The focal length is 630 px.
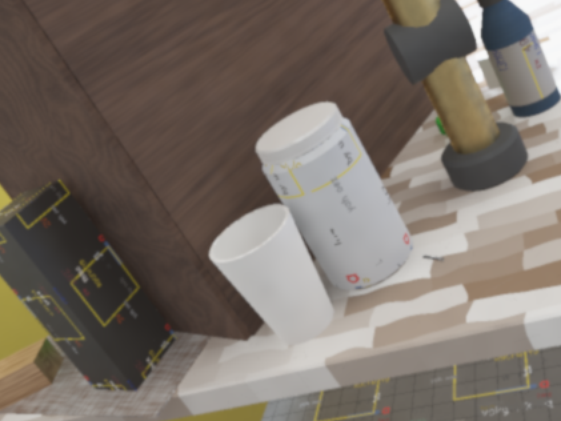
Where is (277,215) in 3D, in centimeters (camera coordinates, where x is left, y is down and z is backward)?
(0.2, 0.4, -54.8)

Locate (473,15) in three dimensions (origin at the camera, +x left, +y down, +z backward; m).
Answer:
(-0.339, -0.343, -1.090)

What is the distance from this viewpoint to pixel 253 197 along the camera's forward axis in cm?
59.9

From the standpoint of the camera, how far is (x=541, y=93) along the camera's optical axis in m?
0.655

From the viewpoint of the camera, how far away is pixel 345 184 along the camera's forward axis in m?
0.515

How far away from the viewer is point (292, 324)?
1.742 ft

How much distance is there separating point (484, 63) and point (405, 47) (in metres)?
0.270

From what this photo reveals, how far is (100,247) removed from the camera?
1.987ft

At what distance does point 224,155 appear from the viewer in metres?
0.578

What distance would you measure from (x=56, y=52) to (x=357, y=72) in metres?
0.357

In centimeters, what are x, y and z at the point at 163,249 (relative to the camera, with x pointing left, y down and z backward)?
(10.6, 3.5, -56.9)

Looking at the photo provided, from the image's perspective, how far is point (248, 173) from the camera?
596 mm

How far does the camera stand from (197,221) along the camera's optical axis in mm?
553

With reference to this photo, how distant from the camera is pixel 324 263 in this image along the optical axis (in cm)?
56.1
